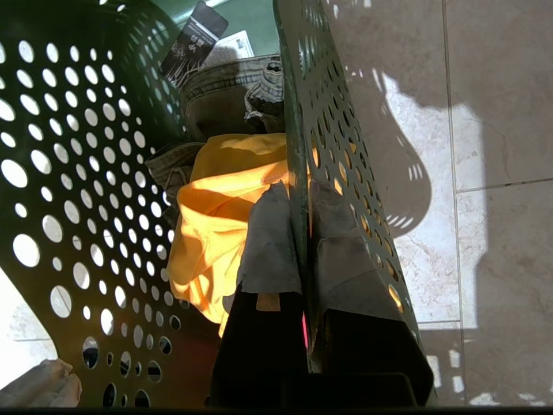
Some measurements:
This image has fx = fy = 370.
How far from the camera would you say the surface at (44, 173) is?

20.0 centimeters.

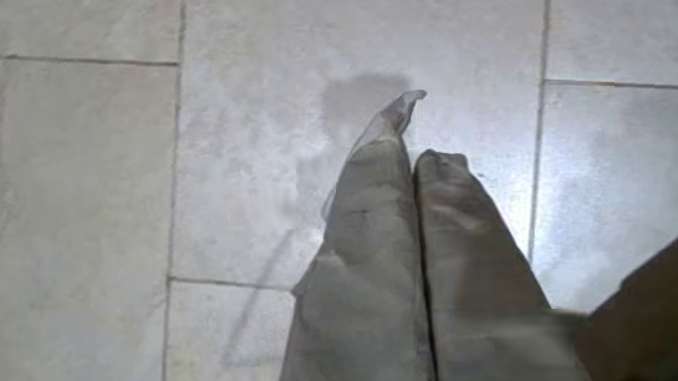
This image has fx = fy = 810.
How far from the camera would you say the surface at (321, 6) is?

77.8 centimeters.

